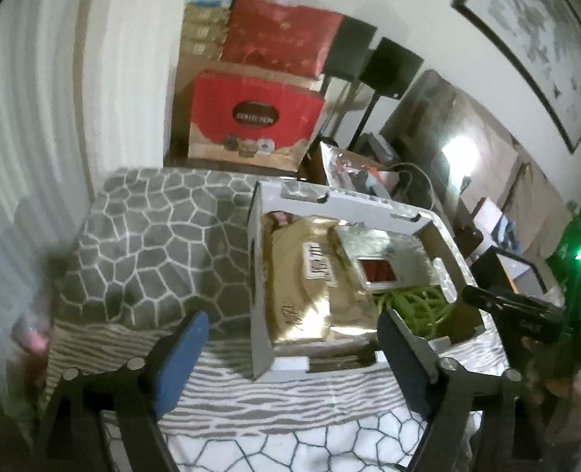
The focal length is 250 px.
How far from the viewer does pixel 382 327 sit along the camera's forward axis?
0.334ft

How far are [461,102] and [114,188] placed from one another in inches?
45.97

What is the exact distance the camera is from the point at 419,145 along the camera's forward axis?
86.6 centimetres

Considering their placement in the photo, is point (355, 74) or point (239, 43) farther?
point (355, 74)

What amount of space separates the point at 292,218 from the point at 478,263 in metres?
0.428

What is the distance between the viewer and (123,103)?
30.6cm

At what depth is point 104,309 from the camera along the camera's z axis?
17.5 cm

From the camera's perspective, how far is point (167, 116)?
0.552m

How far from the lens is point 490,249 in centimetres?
38.2

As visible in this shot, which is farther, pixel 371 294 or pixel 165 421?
pixel 371 294

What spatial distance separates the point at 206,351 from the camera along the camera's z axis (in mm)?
186

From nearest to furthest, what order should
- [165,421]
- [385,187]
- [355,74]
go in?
[165,421], [355,74], [385,187]

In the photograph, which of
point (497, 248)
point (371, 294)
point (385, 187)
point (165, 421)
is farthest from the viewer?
point (385, 187)

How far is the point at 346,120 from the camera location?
41.98 inches

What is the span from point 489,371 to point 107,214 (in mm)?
548

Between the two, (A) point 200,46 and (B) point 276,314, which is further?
(A) point 200,46

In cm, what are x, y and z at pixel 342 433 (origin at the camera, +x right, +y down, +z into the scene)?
(4.4, 16.7, 16.3)

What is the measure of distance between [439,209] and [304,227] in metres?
0.609

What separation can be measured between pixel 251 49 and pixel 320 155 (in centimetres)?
37.4

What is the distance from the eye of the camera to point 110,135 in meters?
0.272

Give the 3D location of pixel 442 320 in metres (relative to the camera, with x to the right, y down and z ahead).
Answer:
(0.165, 0.089, 0.228)

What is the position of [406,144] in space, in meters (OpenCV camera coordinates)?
(0.481, -0.386, 0.930)

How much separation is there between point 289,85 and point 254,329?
0.601 m
